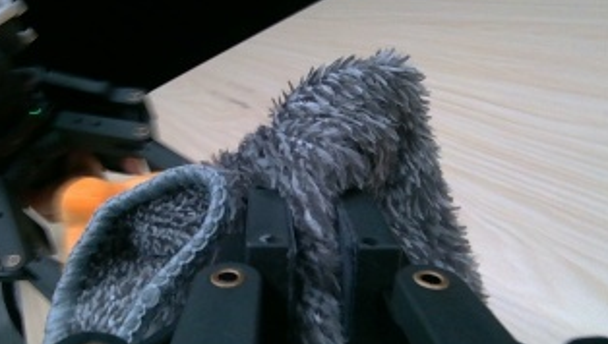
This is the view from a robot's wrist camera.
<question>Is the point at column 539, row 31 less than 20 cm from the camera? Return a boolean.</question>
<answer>False</answer>
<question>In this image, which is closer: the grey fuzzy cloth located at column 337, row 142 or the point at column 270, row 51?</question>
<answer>grey fuzzy cloth located at column 337, row 142</answer>
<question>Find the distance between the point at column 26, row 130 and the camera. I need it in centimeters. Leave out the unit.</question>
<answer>19.2</answer>
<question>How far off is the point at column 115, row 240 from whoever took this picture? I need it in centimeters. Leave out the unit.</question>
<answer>9.6</answer>
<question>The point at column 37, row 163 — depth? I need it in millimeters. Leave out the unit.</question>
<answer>198</answer>
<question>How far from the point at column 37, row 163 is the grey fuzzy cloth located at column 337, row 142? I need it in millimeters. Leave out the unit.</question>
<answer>175</answer>
